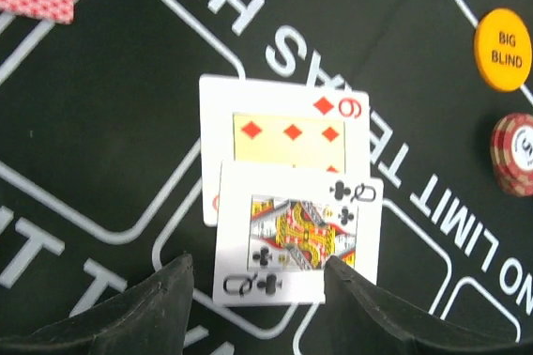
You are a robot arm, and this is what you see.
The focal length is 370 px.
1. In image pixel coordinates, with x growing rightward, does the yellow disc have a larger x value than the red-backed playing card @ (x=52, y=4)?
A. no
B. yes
B.
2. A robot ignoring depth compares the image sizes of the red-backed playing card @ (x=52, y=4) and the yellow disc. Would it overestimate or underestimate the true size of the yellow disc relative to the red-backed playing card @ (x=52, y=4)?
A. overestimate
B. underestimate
B.
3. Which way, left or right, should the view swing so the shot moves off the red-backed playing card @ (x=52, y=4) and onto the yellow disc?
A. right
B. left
A.
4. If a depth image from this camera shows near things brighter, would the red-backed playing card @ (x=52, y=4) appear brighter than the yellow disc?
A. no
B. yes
B.
